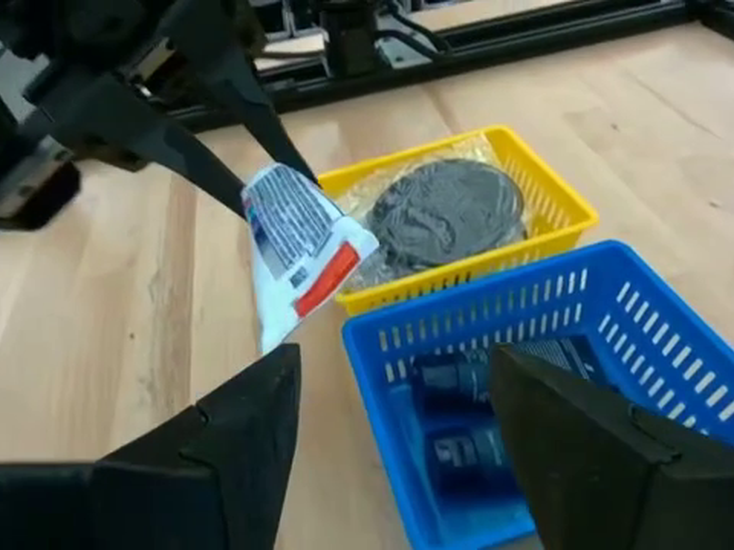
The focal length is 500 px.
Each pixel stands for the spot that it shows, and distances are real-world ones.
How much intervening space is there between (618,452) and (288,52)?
1.985 ft

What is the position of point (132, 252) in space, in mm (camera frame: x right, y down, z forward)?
(-186, -18, 384)

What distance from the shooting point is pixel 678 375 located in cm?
23.3

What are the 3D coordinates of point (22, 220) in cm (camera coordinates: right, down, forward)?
(-13.6, -2.1, 18.8)

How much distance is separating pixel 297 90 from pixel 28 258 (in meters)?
0.29

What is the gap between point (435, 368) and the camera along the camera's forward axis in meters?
0.25

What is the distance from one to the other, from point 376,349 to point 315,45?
49.1 centimetres

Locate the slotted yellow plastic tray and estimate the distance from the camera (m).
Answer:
(549,193), 0.302 m

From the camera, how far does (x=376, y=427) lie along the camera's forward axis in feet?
0.66

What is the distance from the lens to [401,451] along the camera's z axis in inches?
8.90

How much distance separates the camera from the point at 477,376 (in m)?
0.25

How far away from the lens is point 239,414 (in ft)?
0.23

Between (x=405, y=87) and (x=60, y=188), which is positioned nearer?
(x=60, y=188)

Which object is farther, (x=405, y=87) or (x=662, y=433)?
(x=405, y=87)

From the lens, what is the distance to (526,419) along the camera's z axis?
0.292 ft

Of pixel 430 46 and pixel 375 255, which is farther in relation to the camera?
pixel 430 46

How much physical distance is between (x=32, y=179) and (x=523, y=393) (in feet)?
0.61

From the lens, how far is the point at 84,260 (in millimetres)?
385
